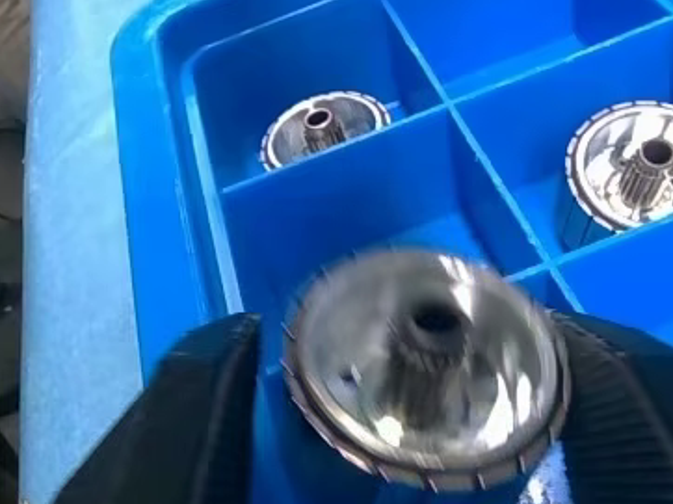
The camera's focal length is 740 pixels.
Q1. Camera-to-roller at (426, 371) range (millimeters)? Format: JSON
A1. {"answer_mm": 89}

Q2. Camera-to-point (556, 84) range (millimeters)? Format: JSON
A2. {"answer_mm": 163}

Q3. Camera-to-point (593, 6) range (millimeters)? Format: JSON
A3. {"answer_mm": 192}

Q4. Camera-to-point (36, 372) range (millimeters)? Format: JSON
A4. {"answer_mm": 186}

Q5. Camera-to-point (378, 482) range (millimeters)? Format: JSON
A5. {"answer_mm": 90}

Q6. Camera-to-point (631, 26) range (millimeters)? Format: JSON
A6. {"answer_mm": 181}

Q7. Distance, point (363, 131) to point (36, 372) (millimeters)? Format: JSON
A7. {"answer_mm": 103}

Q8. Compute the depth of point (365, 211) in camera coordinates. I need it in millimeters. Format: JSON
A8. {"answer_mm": 167}

